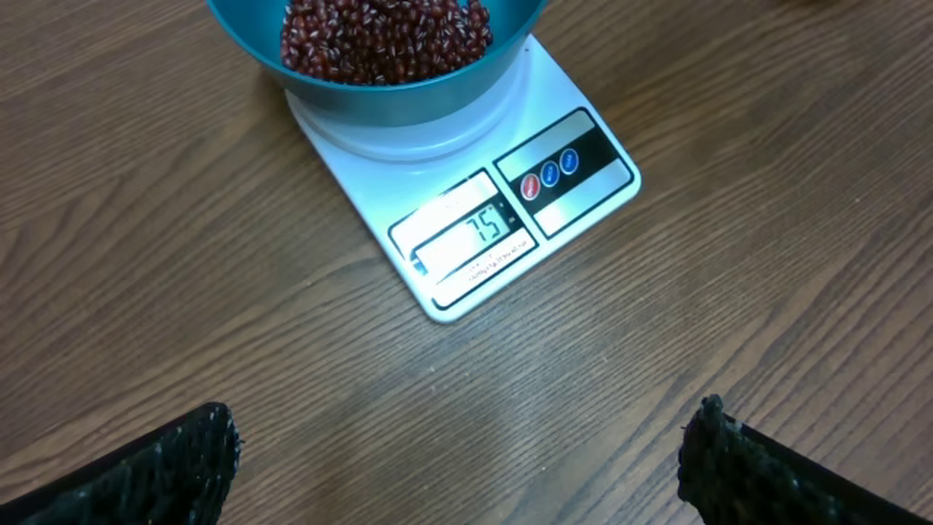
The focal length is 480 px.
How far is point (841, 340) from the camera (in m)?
0.28
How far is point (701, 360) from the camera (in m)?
0.27
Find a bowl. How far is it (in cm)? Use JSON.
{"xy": [406, 104], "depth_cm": 21.3}
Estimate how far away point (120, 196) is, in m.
0.29
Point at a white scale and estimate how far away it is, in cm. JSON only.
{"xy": [477, 187], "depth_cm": 27.1}
